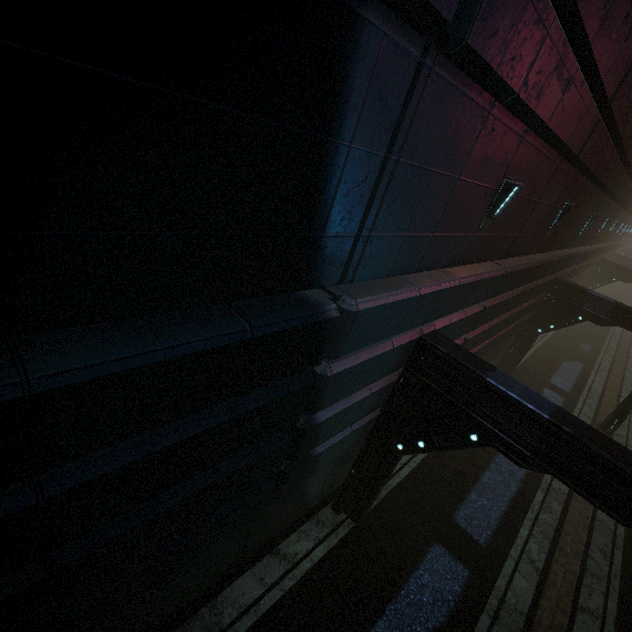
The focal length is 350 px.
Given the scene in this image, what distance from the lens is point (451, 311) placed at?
6.70 m

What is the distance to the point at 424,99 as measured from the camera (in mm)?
3222

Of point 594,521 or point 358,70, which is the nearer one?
point 358,70

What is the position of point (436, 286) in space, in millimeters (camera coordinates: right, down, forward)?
(1860, -459, 5550)

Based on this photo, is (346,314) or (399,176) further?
(346,314)

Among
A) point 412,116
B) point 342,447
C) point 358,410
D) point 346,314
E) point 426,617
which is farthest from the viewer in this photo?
point 426,617

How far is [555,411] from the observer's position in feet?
17.1

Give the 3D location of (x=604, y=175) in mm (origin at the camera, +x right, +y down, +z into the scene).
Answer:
(8081, -3932, 10269)

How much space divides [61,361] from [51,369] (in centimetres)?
7

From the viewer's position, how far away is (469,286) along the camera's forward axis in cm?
667

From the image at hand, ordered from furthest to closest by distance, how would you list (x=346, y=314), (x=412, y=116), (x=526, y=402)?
(x=526, y=402), (x=346, y=314), (x=412, y=116)

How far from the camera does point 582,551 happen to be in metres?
9.46

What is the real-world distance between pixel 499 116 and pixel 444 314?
3189 millimetres

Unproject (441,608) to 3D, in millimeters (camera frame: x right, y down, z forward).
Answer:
(2516, 5891, 7167)

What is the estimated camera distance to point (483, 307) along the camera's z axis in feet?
28.1

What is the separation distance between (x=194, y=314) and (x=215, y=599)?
6.04 m

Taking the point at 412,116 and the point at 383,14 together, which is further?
the point at 412,116

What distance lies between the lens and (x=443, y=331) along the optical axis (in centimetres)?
708

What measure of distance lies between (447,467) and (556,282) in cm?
944

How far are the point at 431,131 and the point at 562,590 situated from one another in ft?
34.4

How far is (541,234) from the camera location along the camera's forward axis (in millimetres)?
9640

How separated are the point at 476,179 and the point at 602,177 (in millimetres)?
8112

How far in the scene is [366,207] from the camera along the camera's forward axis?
3.56 meters
